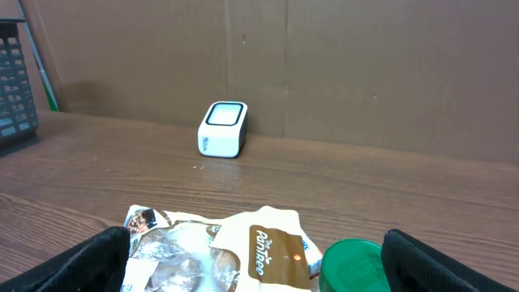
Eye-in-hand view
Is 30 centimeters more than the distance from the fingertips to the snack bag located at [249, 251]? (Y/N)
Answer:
Y
